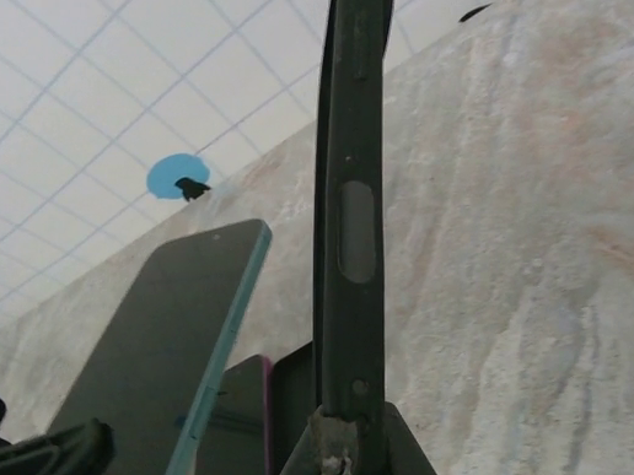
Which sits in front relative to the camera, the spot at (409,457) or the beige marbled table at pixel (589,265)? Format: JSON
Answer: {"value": "spot at (409,457)"}
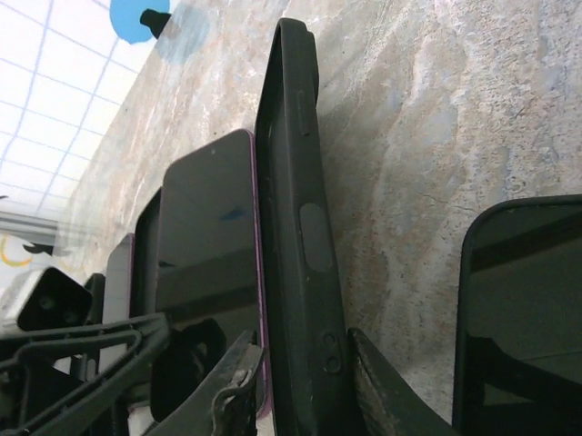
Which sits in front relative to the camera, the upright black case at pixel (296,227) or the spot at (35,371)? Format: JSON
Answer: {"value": "upright black case at pixel (296,227)"}
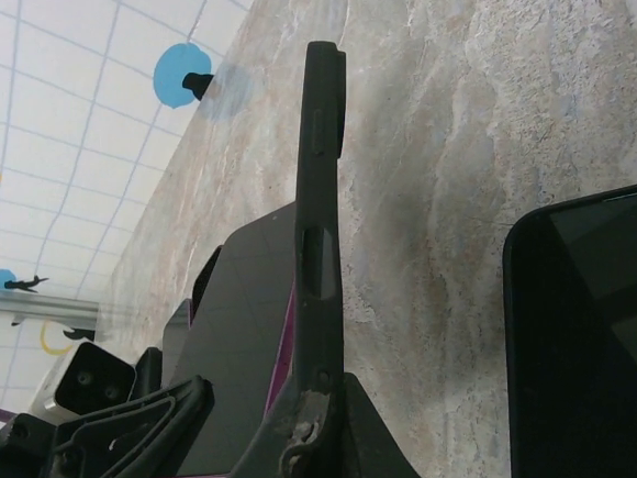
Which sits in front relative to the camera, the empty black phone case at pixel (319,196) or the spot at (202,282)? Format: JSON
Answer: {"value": "empty black phone case at pixel (319,196)"}
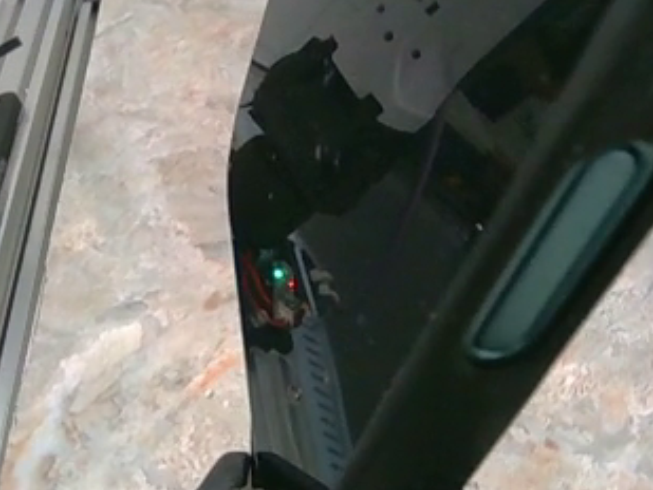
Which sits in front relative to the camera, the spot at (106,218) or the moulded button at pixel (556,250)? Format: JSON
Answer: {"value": "moulded button at pixel (556,250)"}
